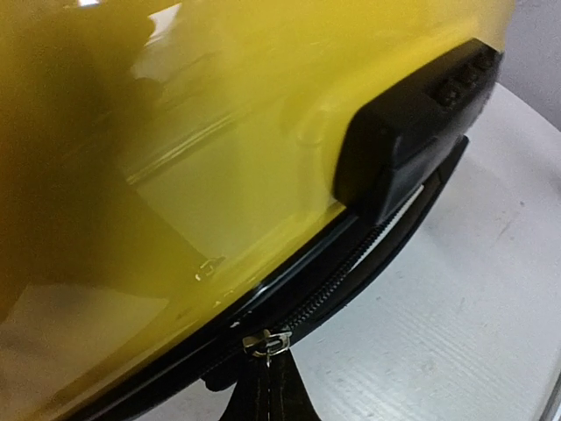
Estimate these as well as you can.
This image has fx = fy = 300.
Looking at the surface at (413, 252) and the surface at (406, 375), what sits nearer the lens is the surface at (406, 375).
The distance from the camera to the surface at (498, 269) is 21.8 cm.
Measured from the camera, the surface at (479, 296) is 20.8 cm away.
